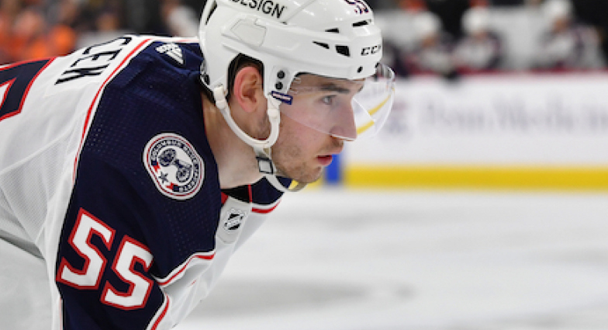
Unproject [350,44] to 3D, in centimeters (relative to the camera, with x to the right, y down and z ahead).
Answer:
(10, -26, 403)

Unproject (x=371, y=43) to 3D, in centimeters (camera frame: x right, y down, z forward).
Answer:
(15, -27, 415)

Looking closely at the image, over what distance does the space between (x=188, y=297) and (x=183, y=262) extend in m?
0.76

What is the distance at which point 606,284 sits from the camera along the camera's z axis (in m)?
10.2

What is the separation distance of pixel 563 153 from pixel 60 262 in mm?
15321

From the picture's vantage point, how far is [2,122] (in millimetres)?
3839

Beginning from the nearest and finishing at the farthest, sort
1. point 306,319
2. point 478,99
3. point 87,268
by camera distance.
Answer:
point 87,268 → point 306,319 → point 478,99

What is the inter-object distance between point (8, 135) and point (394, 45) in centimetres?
1708

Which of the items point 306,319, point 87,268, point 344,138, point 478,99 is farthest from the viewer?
point 478,99

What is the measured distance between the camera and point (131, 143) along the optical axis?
11.8 feet

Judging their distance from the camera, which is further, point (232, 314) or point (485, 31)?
point (485, 31)

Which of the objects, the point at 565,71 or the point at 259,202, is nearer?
the point at 259,202

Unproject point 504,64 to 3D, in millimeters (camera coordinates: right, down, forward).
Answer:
(2144, -1070, 20142)

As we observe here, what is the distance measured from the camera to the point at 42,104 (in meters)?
3.81

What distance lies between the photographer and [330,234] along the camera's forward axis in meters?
13.7

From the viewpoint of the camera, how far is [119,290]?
354cm

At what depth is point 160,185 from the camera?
358 centimetres

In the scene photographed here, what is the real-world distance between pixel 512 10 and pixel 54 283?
57.7ft

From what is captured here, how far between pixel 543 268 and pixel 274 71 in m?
7.37

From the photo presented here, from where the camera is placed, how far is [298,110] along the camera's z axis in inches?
161

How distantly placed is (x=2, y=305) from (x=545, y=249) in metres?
8.66

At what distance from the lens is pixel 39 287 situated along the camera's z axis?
4086 millimetres

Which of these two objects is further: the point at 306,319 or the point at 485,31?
the point at 485,31
